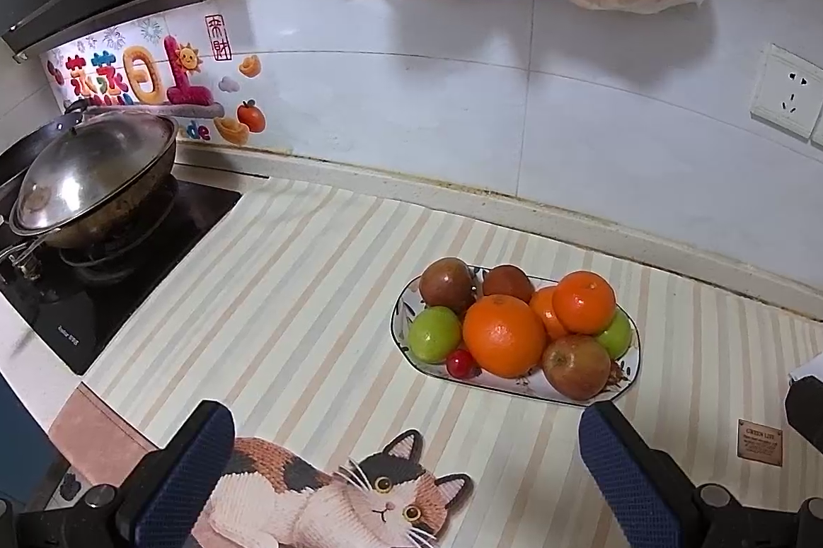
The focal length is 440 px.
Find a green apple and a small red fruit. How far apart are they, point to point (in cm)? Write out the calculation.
Green apple: pixel (434, 333), depth ≈ 43.0 cm
Small red fruit: pixel (462, 365), depth ≈ 42.3 cm
Difference across the image ≈ 4.2 cm
Depth difference = 43.0 − 42.3 = 0.7 cm
Total distance = √(difference across the image² + depth difference²) = √(4.2² + 0.7²) = 4.3 cm
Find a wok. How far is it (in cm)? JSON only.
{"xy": [104, 167], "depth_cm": 50.5}
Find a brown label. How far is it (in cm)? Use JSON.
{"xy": [761, 445], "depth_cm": 35.2}
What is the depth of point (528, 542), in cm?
33.3
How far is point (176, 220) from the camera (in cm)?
68.5
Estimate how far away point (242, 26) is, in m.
0.550
